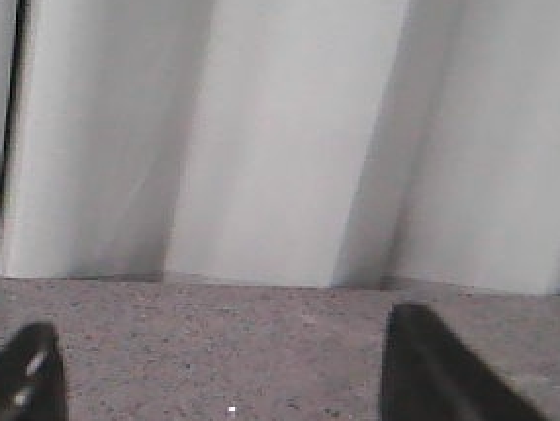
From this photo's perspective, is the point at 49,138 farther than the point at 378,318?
No

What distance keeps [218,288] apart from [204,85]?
0.475 ft

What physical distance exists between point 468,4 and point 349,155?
12.4cm

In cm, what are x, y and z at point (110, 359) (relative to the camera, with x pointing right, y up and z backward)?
(-10.6, -9.3, -60.9)

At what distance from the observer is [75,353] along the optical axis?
607 millimetres

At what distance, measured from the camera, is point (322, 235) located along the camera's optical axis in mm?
678

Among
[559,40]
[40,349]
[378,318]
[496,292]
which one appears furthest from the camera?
[496,292]

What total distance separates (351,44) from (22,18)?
20.1 cm

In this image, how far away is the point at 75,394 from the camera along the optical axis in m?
0.58

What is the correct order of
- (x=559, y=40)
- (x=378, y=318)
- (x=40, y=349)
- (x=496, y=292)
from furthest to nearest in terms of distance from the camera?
1. (x=496, y=292)
2. (x=378, y=318)
3. (x=559, y=40)
4. (x=40, y=349)

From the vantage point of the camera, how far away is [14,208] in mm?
624

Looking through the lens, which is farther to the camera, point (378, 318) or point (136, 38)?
point (378, 318)

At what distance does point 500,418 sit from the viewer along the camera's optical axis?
0.09 metres

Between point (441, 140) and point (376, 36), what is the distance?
0.400 ft

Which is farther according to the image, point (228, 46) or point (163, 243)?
point (163, 243)

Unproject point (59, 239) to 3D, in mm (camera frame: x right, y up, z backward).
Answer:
(-148, -20, -645)

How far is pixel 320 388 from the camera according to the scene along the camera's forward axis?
619 millimetres

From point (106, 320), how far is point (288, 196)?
0.486ft

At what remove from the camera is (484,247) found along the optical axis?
725mm

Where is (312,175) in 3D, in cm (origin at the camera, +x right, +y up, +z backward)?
(2.2, 2.4, -65.3)

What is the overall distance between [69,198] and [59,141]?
4.8cm

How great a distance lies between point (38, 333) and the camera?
11.0cm

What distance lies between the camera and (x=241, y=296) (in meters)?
0.68
